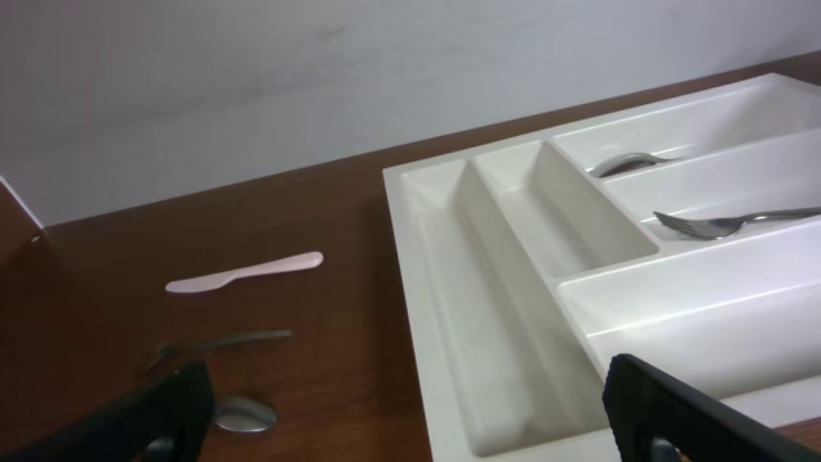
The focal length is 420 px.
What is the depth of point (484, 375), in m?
0.28
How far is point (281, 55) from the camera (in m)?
0.53
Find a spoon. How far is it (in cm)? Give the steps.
Position in the image: (244, 416)
Edges: (245, 398), (245, 431)
Span in the image = 431 − 398 = 33 px
Actual span ≈ 2.2 cm
Distance = focal length × actual span ÷ span in the image = 420 × 2.2 ÷ 33 = 28.0 cm
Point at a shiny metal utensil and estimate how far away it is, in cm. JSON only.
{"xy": [708, 229], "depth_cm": 33.8}
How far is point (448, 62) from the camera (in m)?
0.55
